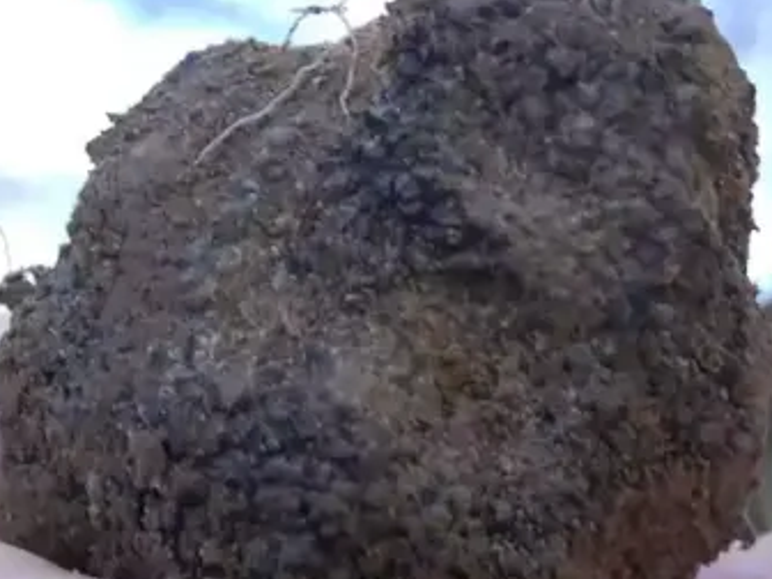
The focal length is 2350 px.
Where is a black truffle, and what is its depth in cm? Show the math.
Pixel: (410, 322)
Edge pixels: (3, 522), (754, 150)
Apparent span = √((754 - 3)² + (522 - 150)²) = 838 px
Actual span ≈ 8.0 cm
Depth = focal length × actual span / apparent span = 2350 × 8.0 / 838 = 22.4 cm
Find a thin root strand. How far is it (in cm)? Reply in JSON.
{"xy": [311, 65], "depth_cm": 24.3}
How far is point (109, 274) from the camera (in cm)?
23.2
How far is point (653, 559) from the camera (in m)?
0.226
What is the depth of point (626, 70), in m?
0.227
